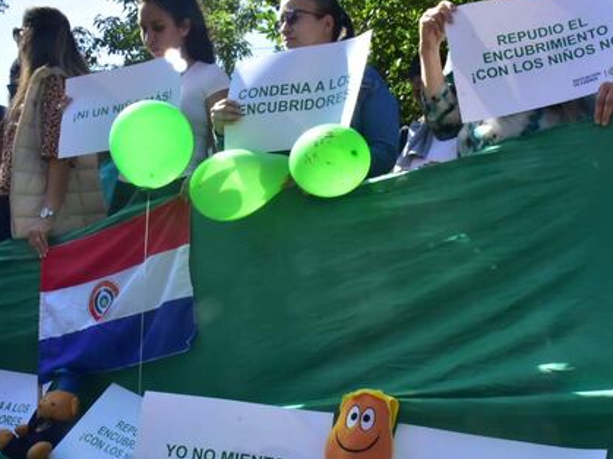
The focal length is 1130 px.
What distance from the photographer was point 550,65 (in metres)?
3.61

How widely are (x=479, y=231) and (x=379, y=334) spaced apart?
0.50 metres

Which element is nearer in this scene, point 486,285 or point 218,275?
point 486,285

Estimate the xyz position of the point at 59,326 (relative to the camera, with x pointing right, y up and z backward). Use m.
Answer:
(-1.05, -0.42, -4.87)

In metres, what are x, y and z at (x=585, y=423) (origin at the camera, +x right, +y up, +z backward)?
(0.81, -0.56, -3.22)

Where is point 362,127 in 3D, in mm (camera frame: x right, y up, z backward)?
(213, 387, -4302)

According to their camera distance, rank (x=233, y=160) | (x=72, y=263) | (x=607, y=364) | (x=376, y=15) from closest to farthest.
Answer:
(x=607, y=364), (x=233, y=160), (x=72, y=263), (x=376, y=15)

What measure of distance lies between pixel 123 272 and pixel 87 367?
1.45ft

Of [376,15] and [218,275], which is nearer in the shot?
[218,275]

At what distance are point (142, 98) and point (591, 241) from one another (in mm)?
2025

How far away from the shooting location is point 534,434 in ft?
10.8

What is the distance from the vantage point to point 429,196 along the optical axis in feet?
12.4

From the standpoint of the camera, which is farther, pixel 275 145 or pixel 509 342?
pixel 275 145

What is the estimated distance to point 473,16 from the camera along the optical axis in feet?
12.2

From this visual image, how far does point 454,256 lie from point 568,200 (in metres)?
0.43

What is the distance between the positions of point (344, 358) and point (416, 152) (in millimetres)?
1295

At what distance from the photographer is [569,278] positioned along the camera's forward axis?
343cm

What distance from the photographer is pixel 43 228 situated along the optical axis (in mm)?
4954

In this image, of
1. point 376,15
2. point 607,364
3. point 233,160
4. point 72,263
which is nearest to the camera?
point 607,364

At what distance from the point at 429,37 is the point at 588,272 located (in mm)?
972

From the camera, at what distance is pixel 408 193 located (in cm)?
383

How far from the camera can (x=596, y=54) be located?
140 inches

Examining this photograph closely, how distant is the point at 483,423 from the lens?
340 cm
